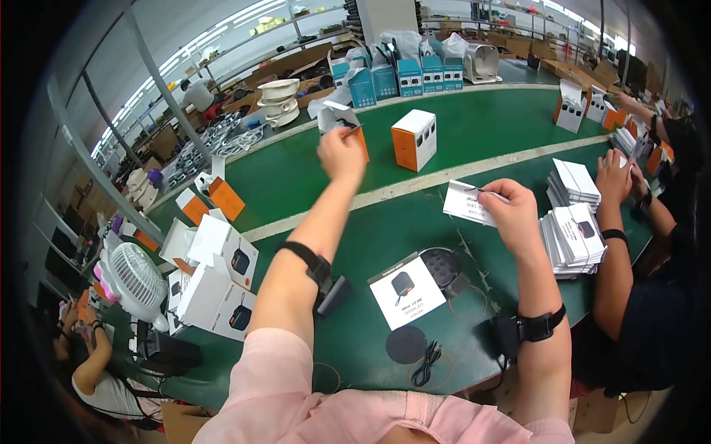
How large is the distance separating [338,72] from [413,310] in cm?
90.4

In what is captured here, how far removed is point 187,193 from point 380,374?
2.266 ft

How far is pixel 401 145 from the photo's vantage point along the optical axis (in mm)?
484

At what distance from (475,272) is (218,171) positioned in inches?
25.35

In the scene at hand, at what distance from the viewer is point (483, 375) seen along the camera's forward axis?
26.0 cm

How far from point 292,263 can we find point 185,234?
29.4 cm

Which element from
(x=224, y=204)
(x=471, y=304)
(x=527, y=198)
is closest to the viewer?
(x=527, y=198)

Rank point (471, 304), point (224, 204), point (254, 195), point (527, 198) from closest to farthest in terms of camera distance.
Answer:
point (527, 198)
point (471, 304)
point (224, 204)
point (254, 195)

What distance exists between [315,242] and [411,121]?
1.124ft

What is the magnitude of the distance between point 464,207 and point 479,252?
130 millimetres

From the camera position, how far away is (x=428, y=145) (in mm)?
503

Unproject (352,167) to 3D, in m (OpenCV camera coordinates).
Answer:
(-0.022, -0.091, 0.355)

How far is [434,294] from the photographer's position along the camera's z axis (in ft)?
1.148

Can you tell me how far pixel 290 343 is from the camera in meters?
0.200

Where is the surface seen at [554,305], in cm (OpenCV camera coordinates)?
(25.2, 10.8, 21.1)

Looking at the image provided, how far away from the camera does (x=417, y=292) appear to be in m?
0.358

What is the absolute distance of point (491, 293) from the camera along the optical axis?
1.074 feet

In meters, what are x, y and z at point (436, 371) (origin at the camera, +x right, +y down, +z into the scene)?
(0.108, 0.224, 0.281)

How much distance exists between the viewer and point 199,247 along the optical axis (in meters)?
0.327

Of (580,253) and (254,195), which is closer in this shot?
(580,253)

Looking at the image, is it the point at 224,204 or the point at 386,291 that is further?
the point at 224,204

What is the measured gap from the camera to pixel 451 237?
15.96 inches
